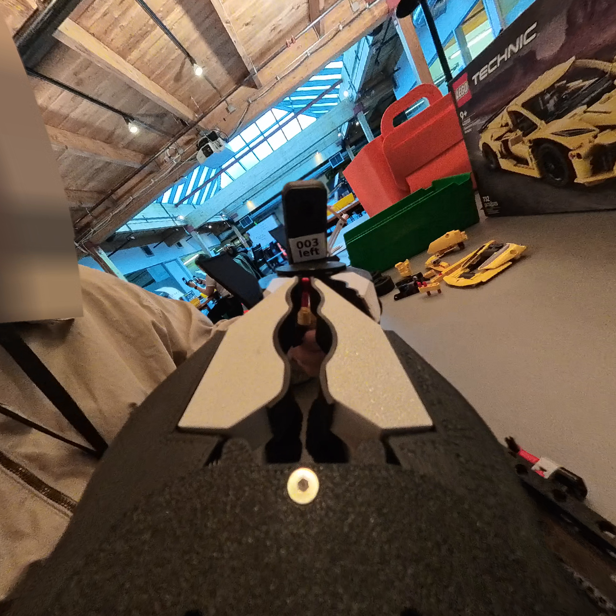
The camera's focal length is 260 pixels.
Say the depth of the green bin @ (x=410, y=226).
56cm
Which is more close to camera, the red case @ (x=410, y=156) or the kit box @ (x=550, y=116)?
the kit box
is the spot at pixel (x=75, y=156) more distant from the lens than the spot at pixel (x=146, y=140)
nope
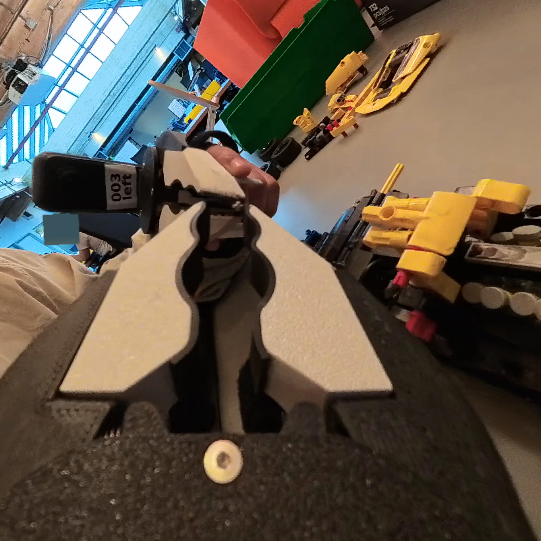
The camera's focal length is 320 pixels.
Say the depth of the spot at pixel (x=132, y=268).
9cm
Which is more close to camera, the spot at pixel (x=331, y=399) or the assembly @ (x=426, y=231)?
the spot at pixel (x=331, y=399)
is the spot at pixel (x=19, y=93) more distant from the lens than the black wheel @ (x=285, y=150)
yep
